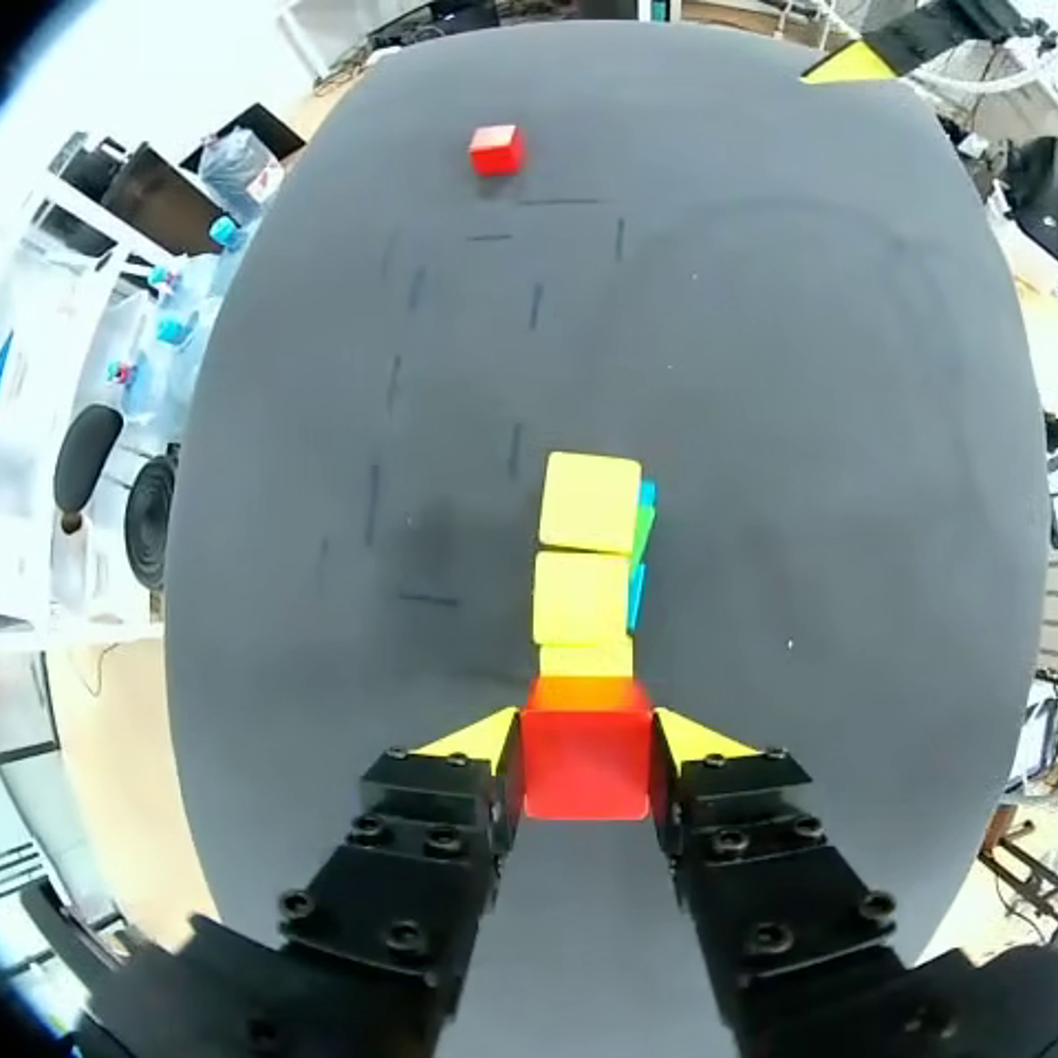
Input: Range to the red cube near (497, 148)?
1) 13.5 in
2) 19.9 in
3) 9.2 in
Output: 3)
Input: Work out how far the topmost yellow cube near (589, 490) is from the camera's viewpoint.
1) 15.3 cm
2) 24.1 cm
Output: 1)
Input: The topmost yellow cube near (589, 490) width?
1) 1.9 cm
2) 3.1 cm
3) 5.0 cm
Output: 2)
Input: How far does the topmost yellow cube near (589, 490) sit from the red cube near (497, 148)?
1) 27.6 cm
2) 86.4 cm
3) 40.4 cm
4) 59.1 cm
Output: 1)
